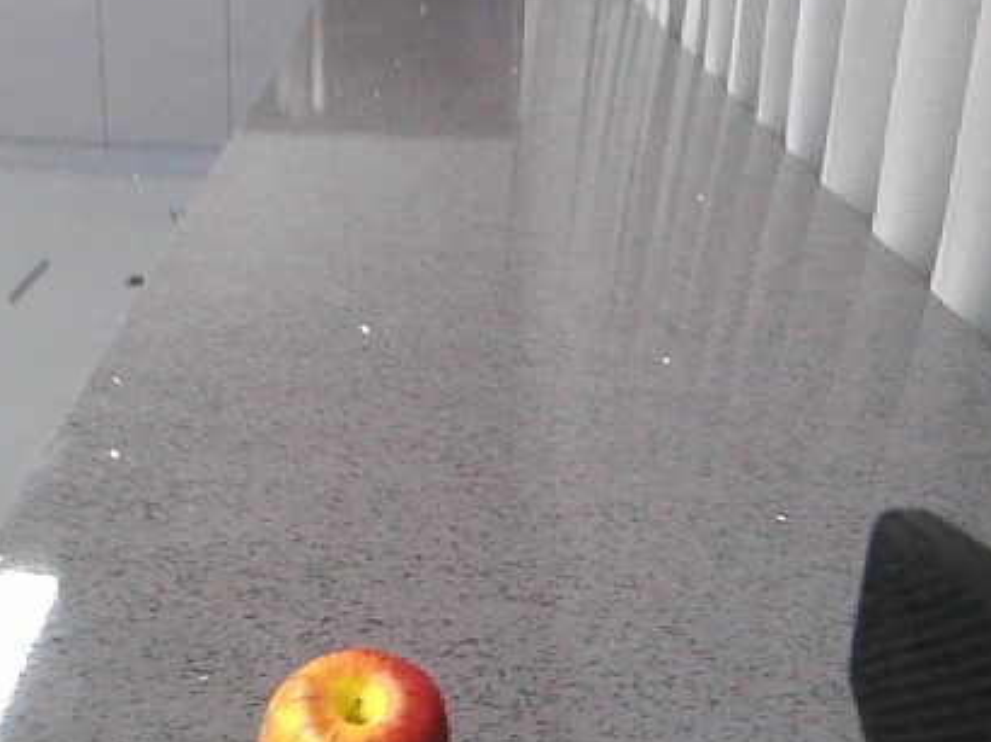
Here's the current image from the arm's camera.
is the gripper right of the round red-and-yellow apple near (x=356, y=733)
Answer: Yep.
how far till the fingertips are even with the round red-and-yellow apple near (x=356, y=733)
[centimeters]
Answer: 23.9 centimeters forward.
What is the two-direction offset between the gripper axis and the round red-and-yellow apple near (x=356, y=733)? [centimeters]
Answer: 2.6 centimeters left and 22.8 centimeters down.
